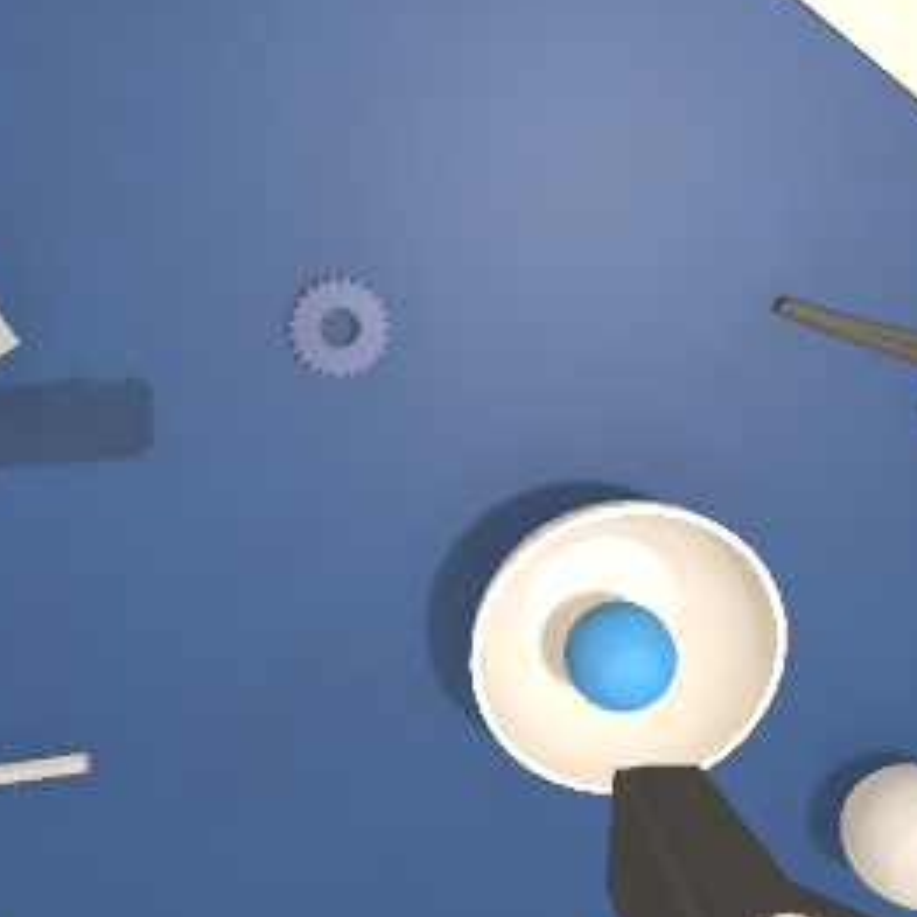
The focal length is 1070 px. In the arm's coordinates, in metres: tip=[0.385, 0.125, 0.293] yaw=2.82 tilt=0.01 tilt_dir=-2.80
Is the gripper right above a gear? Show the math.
Gear: pixel (337, 299)
Where the gripper would land: (299, 348)
Offset right in the image ~ 0.015 m
Offset up in the image ~ 0.020 m
Image right, in the arm's axes = (cos(yaw), sin(yaw)) = (cos(2.82), sin(2.82)) = (-0.949, 0.316)
Image up, in the arm's axes = (-sin(yaw), cos(yaw)) = (-0.316, -0.949)
Move = offset right * image right + offset up * image up = 0.015 * (-0.949, 0.316) + 0.020 * (-0.316, -0.949) = (-0.021, -0.014) m
Goal = tip + move = (0.385, 0.125) + (-0.021, -0.014) = (0.364, 0.111) m
Distance to move = sqrt((-0.021)**2 + (-0.014)**2) = 0.025 m
Lined up (within 0.02 m)? 0.025 >= 0.02, so no
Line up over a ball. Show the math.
Ball: pixel (621, 656)
Where the gripper would land: (299, 348)
Offset right in the image ~ 0.119 m
Offset up in the image ~ -0.108 m
Image right, in the arm's axes = (cos(yaw), sin(yaw)) = (cos(2.82), sin(2.82)) = (-0.949, 0.316)
Image up, in the arm's axes = (-sin(yaw), cos(yaw)) = (-0.316, -0.949)
Move = offset right * image right + offset up * image up = 0.119 * (-0.949, 0.316) + (-0.108) * (-0.316, -0.949) = (-0.079, 0.140) m
Goal = tip + move = (0.385, 0.125) + (-0.079, 0.140) = (0.306, 0.265) m
Distance to move = sqrt((-0.079)**2 + 0.140**2) = 0.161 m
Lined up to begin with (within 0.02 m)? 0.161 >= 0.02, so no
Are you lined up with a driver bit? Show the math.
Driver bit: pixel (19, 771)
Where the gripper would land: (299, 348)
Offset right in the image ~ -0.120 m
Offset up in the image ~ -0.176 m
Image right, in the arm's axes = (cos(yaw), sin(yaw)) = (cos(2.82), sin(2.82)) = (-0.949, 0.316)
Image up, in the arm's axes = (-sin(yaw), cos(yaw)) = (-0.316, -0.949)
Move = offset right * image right + offset up * image up = -0.120 * (-0.949, 0.316) + (-0.176) * (-0.316, -0.949) = (0.169, 0.129) m
Goal = tip + move = (0.385, 0.125) + (0.169, 0.129) = (0.554, 0.254) m
Distance to move = sqrt(0.169**2 + 0.129**2) = 0.213 m
Lined up (within 0.02 m)? 0.213 >= 0.02, so no
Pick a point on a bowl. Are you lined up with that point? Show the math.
Bowl: pixel (652, 572)
Where the gripper would land: (299, 348)
Offset right in the image ~ 0.141 m
Offset up in the image ~ -0.091 m
Image right, in the arm's axes = (cos(yaw), sin(yaw)) = (cos(2.82), sin(2.82)) = (-0.949, 0.316)
Image up, in the arm's axes = (-sin(yaw), cos(yaw)) = (-0.316, -0.949)
Move = offset right * image right + offset up * image up = 0.141 * (-0.949, 0.316) + (-0.091) * (-0.316, -0.949) = (-0.105, 0.131) m
Goal = tip + move = (0.385, 0.125) + (-0.105, 0.131) = (0.280, 0.256) m
Distance to move = sqrt((-0.105)**2 + 0.131**2) = 0.168 m
Lined up (within 0.02 m)? 0.168 >= 0.02, so no
